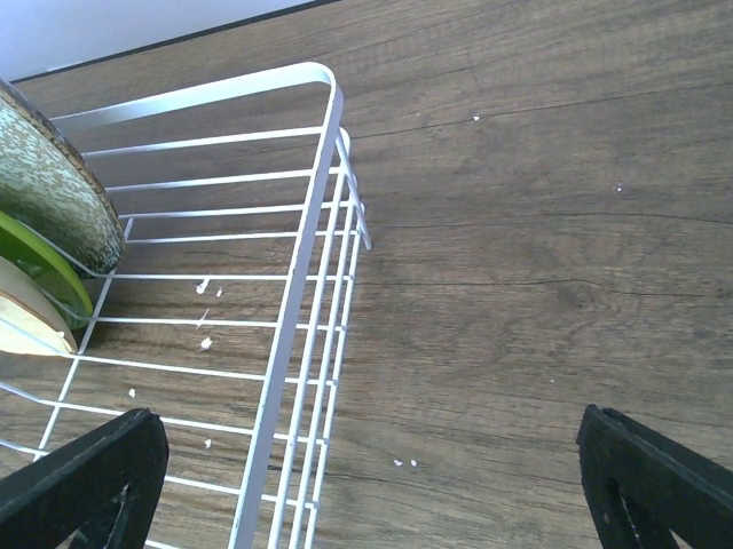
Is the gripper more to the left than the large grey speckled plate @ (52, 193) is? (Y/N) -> N
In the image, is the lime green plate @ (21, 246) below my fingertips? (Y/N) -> N
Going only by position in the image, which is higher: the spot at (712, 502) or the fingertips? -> the fingertips
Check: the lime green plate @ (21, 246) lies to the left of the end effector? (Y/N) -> Y
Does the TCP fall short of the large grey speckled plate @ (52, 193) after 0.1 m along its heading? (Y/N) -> Y
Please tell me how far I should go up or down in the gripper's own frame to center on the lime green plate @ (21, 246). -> 0.026 m down
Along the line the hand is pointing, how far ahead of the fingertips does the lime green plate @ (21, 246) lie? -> 0.173 m
